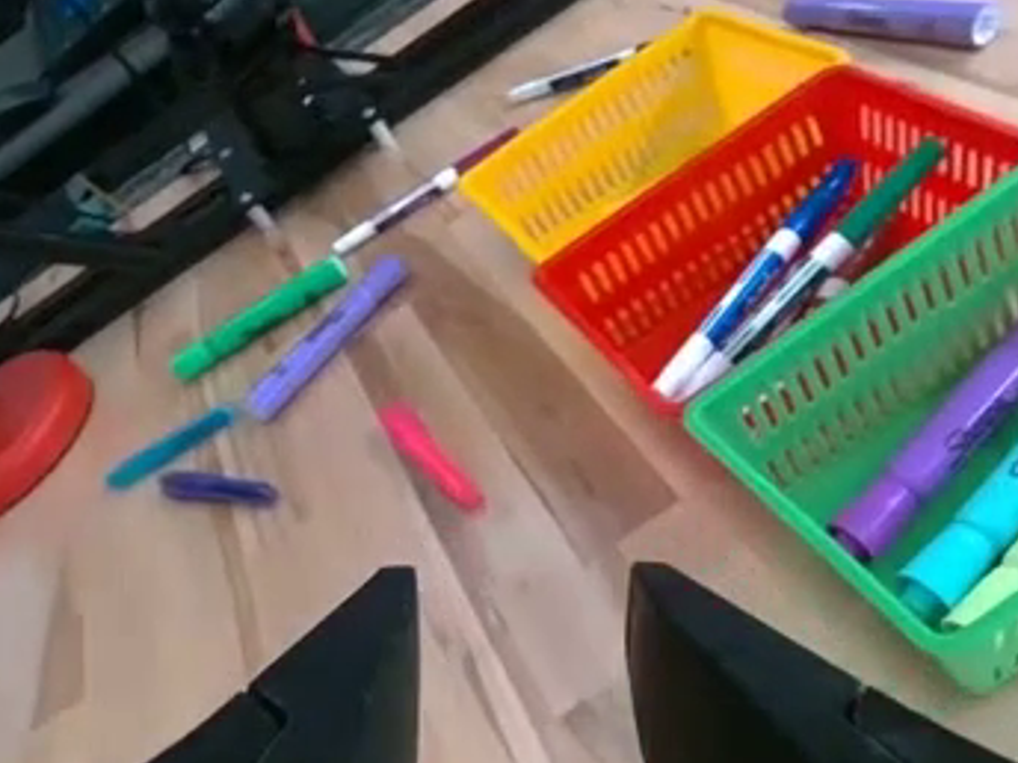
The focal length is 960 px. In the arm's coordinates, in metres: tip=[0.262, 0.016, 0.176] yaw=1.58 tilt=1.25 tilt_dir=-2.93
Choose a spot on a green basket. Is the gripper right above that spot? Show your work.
Green basket: at (1016, 468)
Going straight down, the gripper lands: below the picture
Offset right in the picture ~ 0.081 m
Offset up in the picture ~ 0.130 m
Picture right, in the arm's axes = (cos(yaw), sin(yaw)) = (cos(1.58), sin(1.58)) = (-0.009, 1.000)
Picture up, in the arm's axes = (-sin(yaw), cos(yaw)) = (-1.000, -0.009)
Move = offset right * picture right + offset up * picture up = 0.081 * (-0.009, 1.000) + 0.130 * (-1.000, -0.009) = (-0.131, 0.080) m
New position = tip + move = (0.262, 0.016) + (-0.131, 0.080) = (0.131, 0.096) m
Distance to move = sqrt((-0.131)**2 + 0.080**2) = 0.153 m
Lined up (within 0.02 m)? 0.153 >= 0.02, so no
